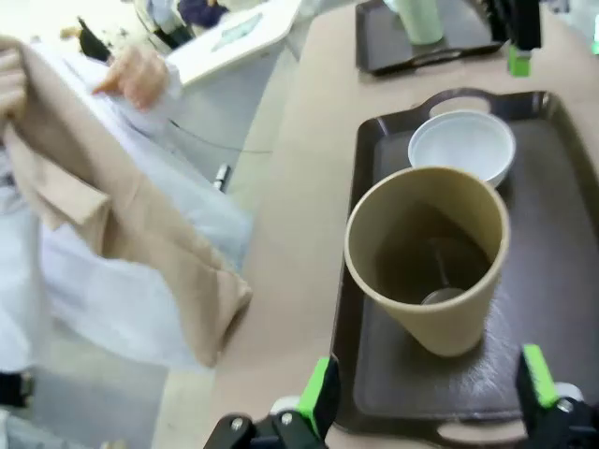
Compute the depth of the spot at (x=385, y=339) in camera coordinates. No need to be exact.
292 mm
Find the tan cup. Give the pixel, then the depth in millimeters.
(x=426, y=257), 255 mm
Verify: the spot at (x=467, y=232) has smaller depth from the camera than the spot at (x=496, y=123). Return a boolean.
true
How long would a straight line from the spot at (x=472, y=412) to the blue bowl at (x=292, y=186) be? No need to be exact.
This image doesn't seem to have a blue bowl in it.
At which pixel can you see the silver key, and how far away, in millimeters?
I can't answer that: there isn't a silver key in the photo.
